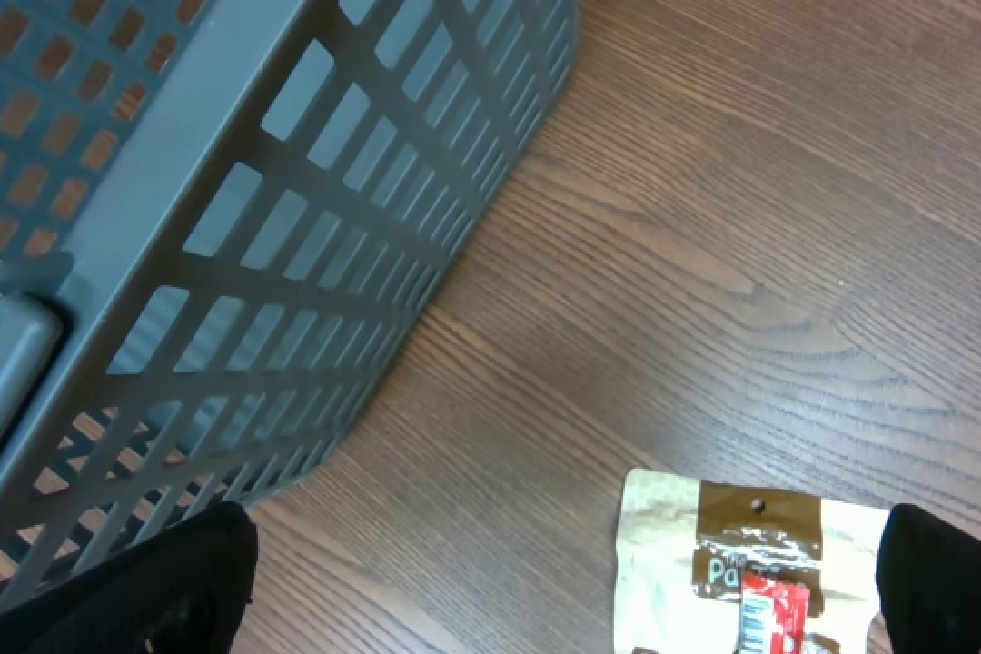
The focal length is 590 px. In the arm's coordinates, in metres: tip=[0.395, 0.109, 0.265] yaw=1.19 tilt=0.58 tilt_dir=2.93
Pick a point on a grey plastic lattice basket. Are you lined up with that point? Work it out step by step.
Grey plastic lattice basket: pixel (249, 153)
Where the gripper would land: (606, 433)
Gap right in the image ≈ -0.080 m
Gap up in the image ≈ 0.080 m
Image right, in the arm's axes = (cos(yaw), sin(yaw)) = (cos(1.19), sin(1.19)) = (0.372, 0.928)
Image up, in the arm's axes = (-sin(yaw), cos(yaw)) = (-0.928, 0.372)
Move = gap right × image right + gap up × image up = -0.080 × (0.372, 0.928) + 0.080 × (-0.928, 0.372) = (-0.104, -0.044) m
New position = tip + move = (0.395, 0.109) + (-0.104, -0.044) = (0.291, 0.065) m
Distance to move = √((-0.104)² + (-0.044)²) = 0.113 m
Lined up (within 0.02 m)? 0.113 ≥ 0.02, so no
